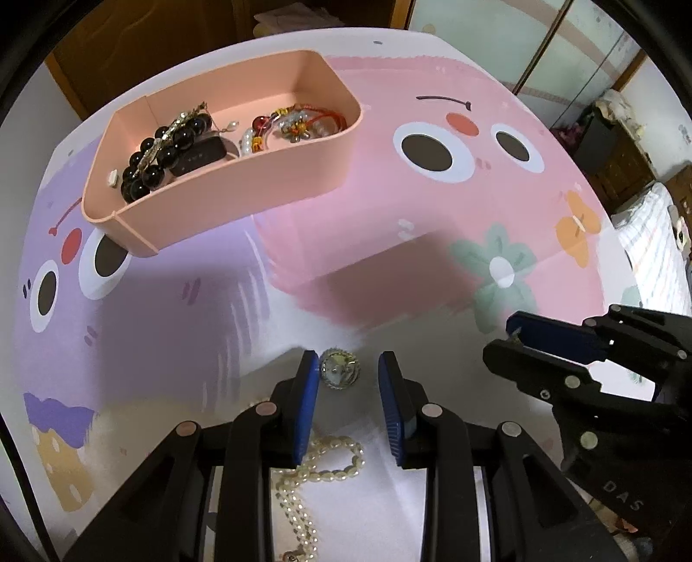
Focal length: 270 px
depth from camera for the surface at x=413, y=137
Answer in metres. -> 0.179
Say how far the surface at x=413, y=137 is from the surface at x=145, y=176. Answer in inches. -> 7.6
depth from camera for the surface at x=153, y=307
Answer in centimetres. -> 12.9
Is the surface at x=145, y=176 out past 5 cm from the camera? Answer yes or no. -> yes
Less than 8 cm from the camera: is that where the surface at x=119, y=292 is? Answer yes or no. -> no
